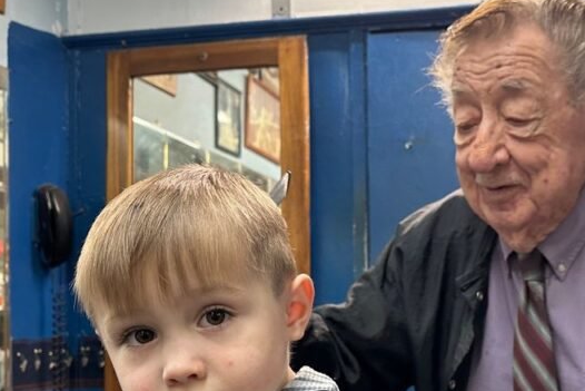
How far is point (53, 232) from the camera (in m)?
3.055
